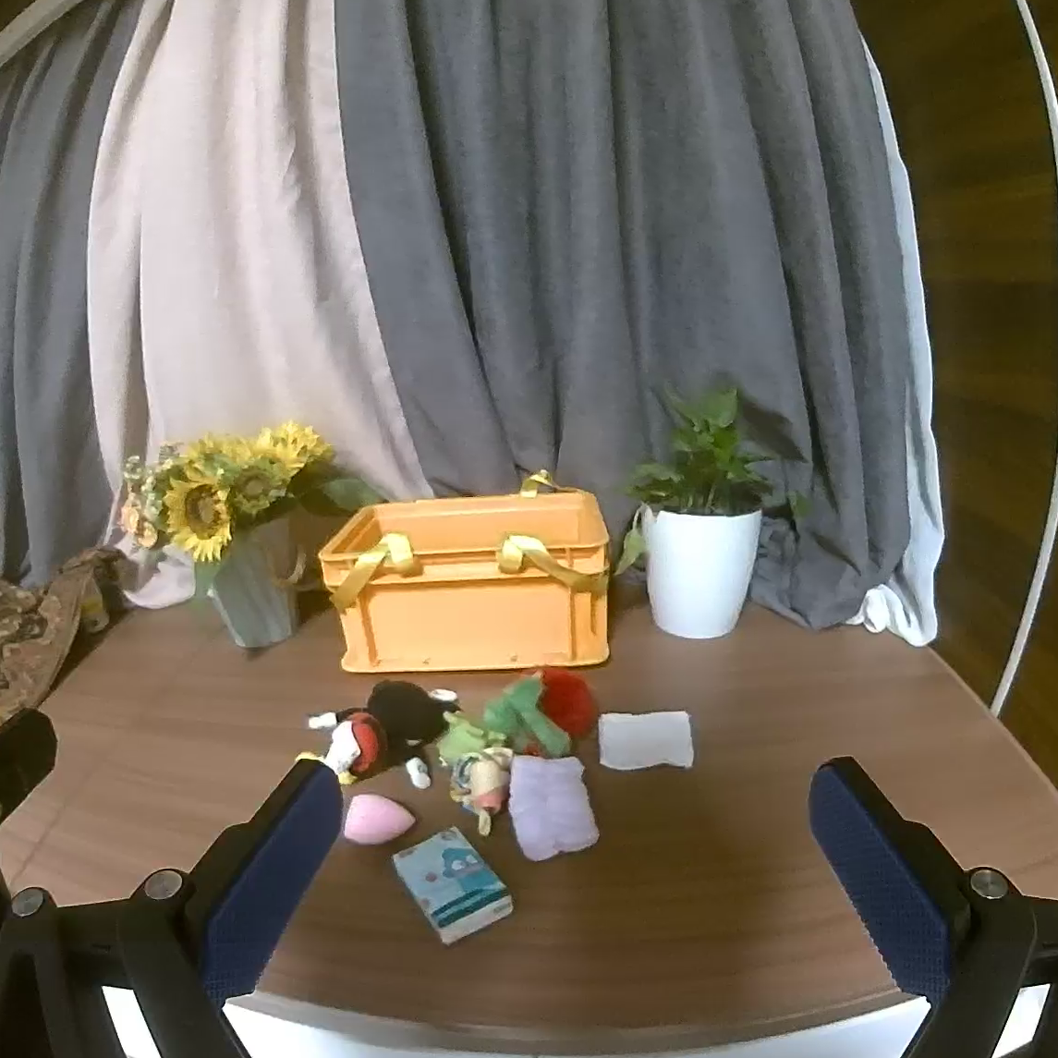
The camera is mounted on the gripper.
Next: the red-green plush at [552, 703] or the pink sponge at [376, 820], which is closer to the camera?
the pink sponge
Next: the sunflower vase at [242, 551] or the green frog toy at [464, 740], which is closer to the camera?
the green frog toy
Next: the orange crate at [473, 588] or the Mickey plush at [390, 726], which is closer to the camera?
the Mickey plush
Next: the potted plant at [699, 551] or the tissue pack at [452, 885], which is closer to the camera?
the tissue pack
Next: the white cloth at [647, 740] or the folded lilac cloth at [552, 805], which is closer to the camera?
the folded lilac cloth
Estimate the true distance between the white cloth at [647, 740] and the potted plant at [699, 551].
~0.215 meters
